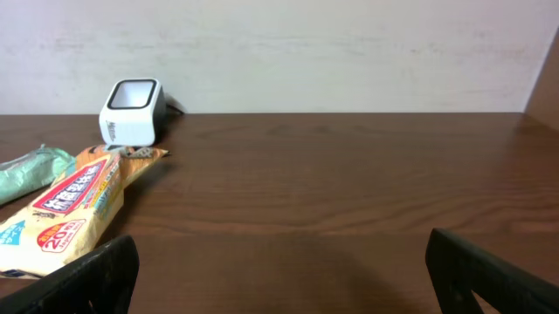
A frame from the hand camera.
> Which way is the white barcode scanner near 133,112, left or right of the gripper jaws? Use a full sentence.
Compared with the jaws, the white barcode scanner near 133,112 is off to the left.
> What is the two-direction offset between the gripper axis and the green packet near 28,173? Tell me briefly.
The gripper should go 32.9 centimetres left and 10.3 centimetres down.
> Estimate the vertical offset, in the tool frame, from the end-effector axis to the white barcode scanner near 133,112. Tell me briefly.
The gripper should go 5.6 centimetres down.
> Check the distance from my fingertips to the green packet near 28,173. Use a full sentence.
The gap from the gripper tips to the green packet near 28,173 is around 42.8 centimetres.
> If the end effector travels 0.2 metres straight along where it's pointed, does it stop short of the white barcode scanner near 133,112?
Yes.
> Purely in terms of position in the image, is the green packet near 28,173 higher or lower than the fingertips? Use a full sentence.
The green packet near 28,173 is higher in the image.
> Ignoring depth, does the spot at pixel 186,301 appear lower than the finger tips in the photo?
Yes.
